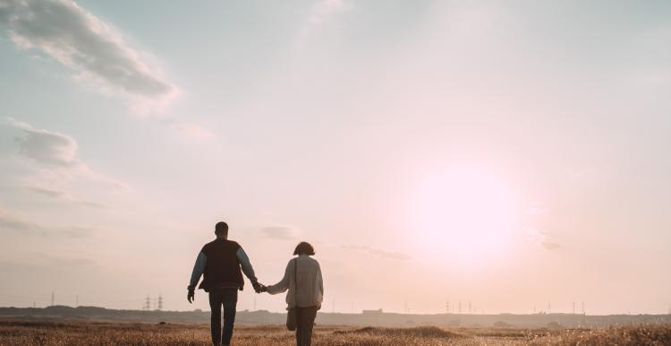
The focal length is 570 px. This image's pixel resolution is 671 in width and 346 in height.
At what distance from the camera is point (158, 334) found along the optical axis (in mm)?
18375

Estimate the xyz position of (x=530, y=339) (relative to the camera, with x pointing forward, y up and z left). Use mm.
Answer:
(16953, -4934, -5812)

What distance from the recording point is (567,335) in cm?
1299

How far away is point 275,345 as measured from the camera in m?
15.1

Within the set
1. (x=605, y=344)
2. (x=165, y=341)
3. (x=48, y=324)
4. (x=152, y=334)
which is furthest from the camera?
(x=48, y=324)

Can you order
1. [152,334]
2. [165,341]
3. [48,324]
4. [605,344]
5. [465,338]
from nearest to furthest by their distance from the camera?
[605,344]
[165,341]
[152,334]
[465,338]
[48,324]

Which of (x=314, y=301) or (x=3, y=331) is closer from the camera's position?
(x=314, y=301)

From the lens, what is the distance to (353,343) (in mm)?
15508

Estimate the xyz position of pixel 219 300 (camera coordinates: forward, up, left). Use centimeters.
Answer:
(1145, -256, 233)

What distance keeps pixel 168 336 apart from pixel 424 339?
8716 millimetres

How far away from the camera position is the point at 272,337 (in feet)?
70.7

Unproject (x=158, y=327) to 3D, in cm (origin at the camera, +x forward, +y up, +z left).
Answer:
(4347, -1177, 1347)

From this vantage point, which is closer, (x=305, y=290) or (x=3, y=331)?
(x=305, y=290)

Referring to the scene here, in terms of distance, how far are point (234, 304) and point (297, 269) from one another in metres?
1.58

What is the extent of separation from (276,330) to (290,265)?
31.5 m

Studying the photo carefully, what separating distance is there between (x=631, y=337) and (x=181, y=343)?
9830 mm

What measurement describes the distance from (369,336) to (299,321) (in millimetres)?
9165

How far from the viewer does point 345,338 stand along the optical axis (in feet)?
61.7

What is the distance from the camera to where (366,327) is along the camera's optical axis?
113 feet

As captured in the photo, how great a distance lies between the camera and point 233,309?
11500mm

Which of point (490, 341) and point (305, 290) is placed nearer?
point (305, 290)

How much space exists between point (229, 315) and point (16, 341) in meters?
8.42

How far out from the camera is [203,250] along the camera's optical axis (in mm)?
11750
